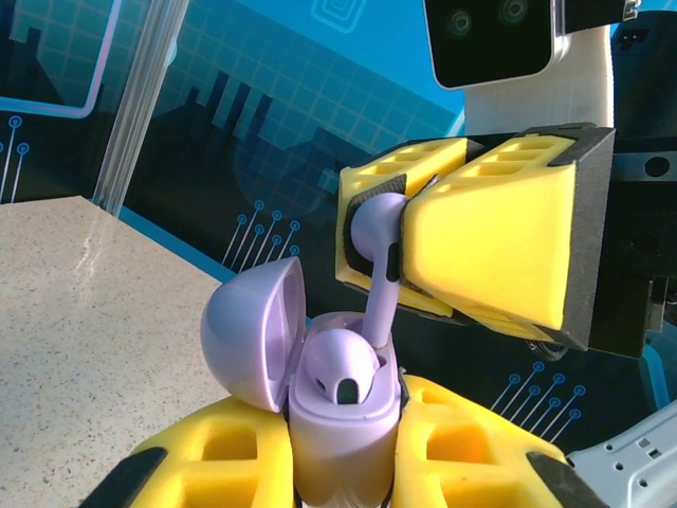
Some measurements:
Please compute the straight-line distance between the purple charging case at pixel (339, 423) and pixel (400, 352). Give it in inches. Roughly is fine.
27 in
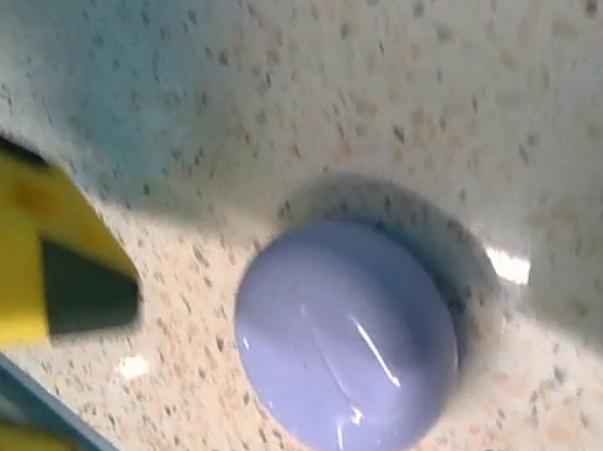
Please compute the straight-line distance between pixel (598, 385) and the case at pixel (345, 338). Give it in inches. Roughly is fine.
2 in
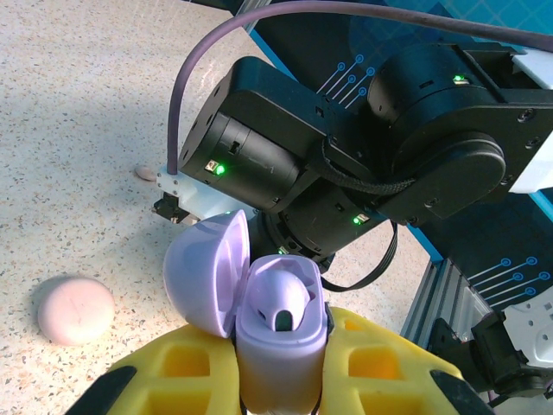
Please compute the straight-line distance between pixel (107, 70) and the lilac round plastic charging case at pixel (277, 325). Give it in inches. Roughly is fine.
18 in
